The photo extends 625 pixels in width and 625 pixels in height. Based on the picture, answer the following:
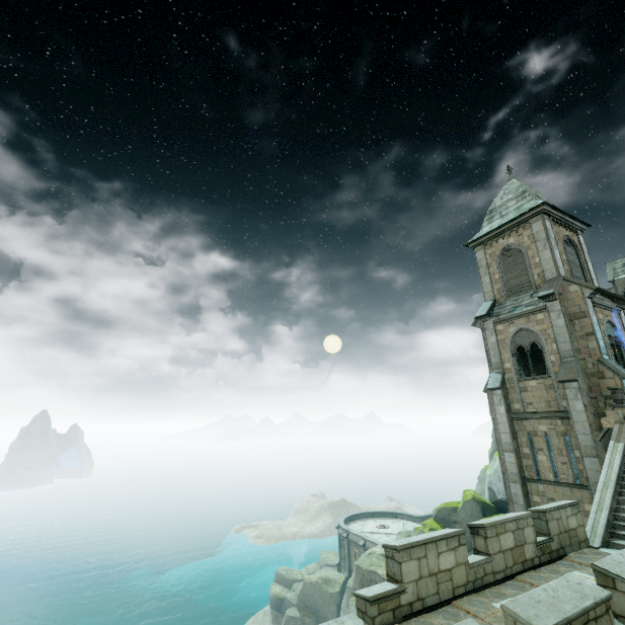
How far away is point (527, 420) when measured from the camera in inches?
749

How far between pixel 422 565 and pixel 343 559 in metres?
45.2

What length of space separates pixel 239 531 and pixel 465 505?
72.4m

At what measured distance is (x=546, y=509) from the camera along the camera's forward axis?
34.9 ft

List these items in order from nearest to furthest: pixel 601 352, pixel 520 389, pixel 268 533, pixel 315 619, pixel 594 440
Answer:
pixel 594 440
pixel 601 352
pixel 520 389
pixel 315 619
pixel 268 533

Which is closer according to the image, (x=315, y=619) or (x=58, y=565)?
(x=315, y=619)

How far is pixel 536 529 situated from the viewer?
10730mm

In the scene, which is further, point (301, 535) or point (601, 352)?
point (301, 535)

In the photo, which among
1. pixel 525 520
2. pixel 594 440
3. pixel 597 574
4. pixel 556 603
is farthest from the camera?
pixel 594 440

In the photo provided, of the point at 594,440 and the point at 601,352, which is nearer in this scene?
the point at 594,440

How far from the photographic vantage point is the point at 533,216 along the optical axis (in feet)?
68.9

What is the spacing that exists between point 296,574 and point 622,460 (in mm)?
47438

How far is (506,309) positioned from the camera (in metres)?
21.2

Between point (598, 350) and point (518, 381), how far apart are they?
430 centimetres

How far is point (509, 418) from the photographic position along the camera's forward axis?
19.5 meters

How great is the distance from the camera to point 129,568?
77.7 meters

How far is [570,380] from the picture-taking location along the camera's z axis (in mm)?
16766

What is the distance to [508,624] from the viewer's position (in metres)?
5.08

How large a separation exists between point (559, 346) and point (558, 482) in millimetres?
7247

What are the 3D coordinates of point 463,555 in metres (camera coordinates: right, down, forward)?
(4.02, 6.47, 8.54)

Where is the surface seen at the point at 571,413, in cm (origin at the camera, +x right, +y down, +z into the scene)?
(1350, 528, 1670)

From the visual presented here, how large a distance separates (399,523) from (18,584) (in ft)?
278

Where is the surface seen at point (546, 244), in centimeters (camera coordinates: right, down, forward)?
(1461, -422, 2013)
